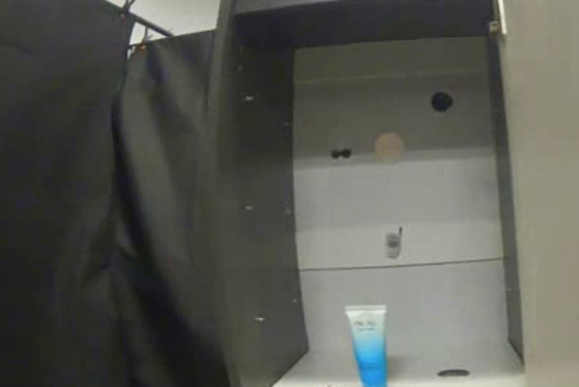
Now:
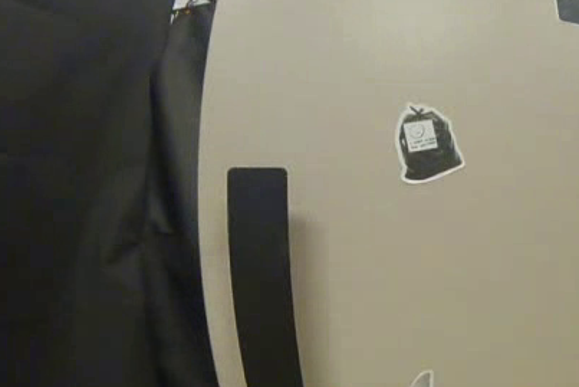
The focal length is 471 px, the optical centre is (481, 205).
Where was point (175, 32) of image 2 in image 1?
[133, 67]
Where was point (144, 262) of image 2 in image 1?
[114, 282]
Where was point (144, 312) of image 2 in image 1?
[117, 328]
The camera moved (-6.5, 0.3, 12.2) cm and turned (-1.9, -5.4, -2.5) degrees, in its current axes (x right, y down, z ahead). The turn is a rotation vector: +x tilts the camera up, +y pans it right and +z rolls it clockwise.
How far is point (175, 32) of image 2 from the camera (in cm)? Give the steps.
In image 1: (133, 67)
Lens distortion: too large to triangulate
Estimated depth ≈ 97.7 cm
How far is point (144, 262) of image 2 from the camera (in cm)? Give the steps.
In image 1: (114, 282)
Lens distortion: too large to triangulate
Estimated depth ≈ 88.0 cm
